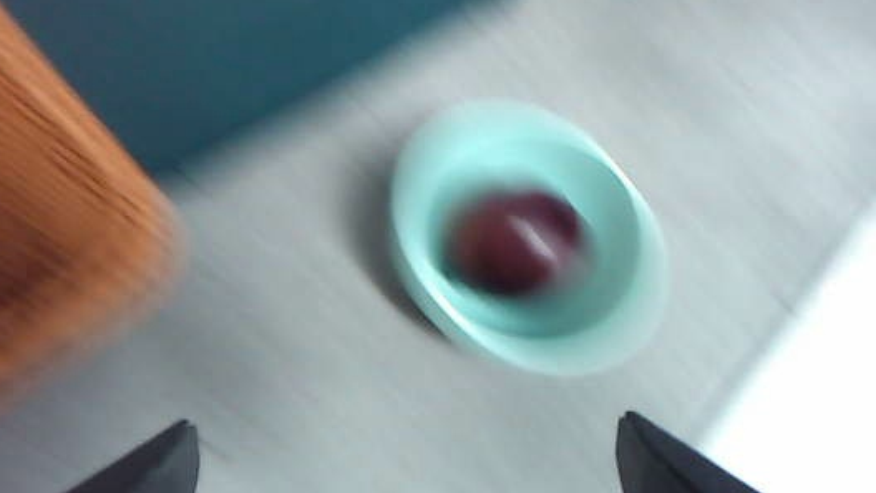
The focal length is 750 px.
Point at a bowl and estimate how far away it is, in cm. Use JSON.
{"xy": [481, 148], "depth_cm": 36.0}
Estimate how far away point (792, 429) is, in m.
0.396
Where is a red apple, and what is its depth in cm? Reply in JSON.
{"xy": [515, 239], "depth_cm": 32.5}
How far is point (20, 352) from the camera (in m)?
0.239
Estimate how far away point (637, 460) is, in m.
0.111
